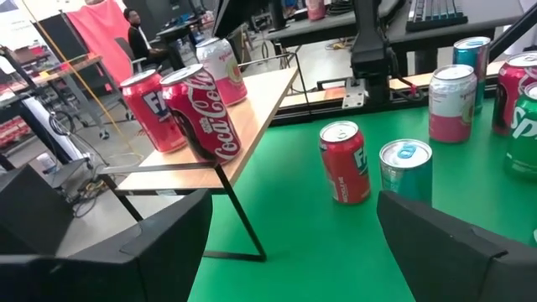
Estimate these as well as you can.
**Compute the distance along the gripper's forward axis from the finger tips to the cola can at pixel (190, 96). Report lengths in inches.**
8.1 inches

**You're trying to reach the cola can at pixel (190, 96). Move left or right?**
left

